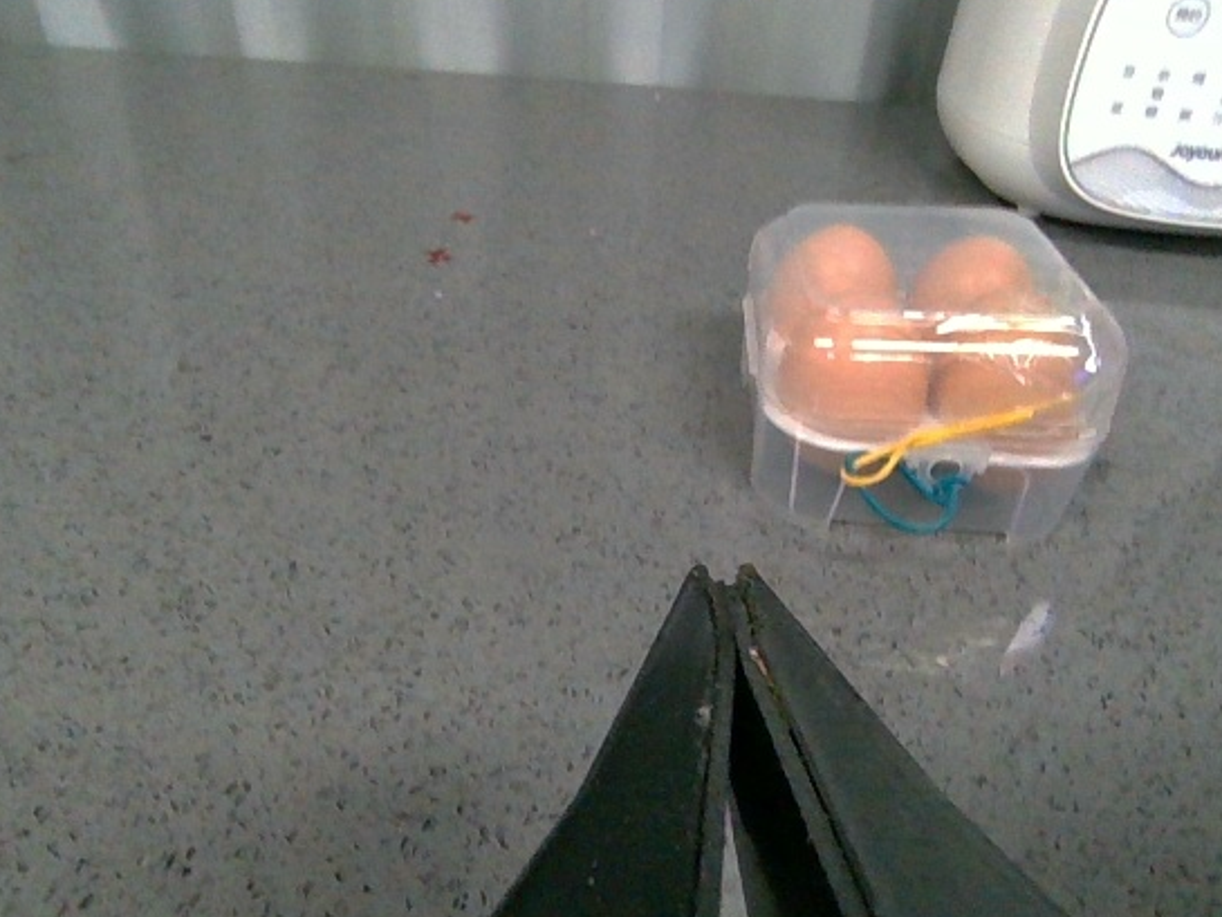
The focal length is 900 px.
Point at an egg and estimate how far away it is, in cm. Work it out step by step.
Pixel: (976, 272)
Opposite edges: (916, 278), (1030, 269)
Size in the image = √((1030 − 916)² + (278 − 269)²) = 114 px
True size ≈ 3.4 cm
Depth = focal length × true size / size in the image = 900 × 3.4 / 114 = 26.8 cm
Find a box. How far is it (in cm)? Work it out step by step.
Pixel: (936, 364)
Opposite edges: (744, 360), (1123, 378)
Size in the image = √((1123 − 744)² + (378 − 360)²) = 379 px
True size ≈ 10.3 cm
Depth = focal length × true size / size in the image = 900 × 10.3 / 379 = 24.5 cm
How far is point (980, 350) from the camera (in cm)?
23.8
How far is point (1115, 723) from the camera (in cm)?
21.1
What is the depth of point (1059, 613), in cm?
24.0
